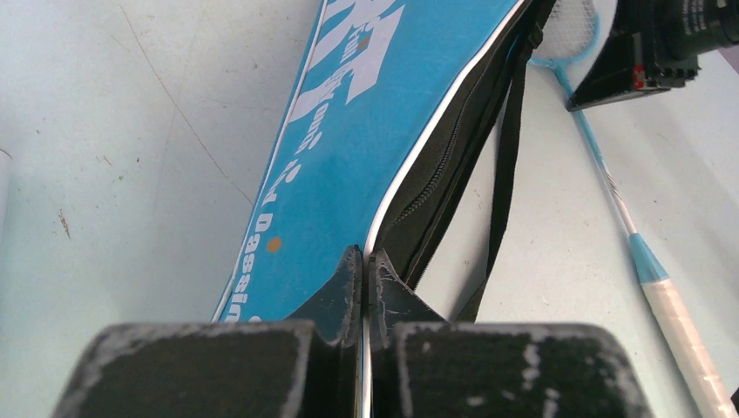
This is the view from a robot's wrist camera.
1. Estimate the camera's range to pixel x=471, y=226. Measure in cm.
It's about 34.9 cm away.
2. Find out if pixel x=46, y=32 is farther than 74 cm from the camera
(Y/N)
N
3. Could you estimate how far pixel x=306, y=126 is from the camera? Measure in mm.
About 220 mm.
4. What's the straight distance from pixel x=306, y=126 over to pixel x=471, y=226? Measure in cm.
Roughly 19.5 cm in a straight line.
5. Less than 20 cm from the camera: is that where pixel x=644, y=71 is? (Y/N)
N
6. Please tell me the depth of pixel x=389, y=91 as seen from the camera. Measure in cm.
The camera is 17.7 cm from pixel x=389, y=91.
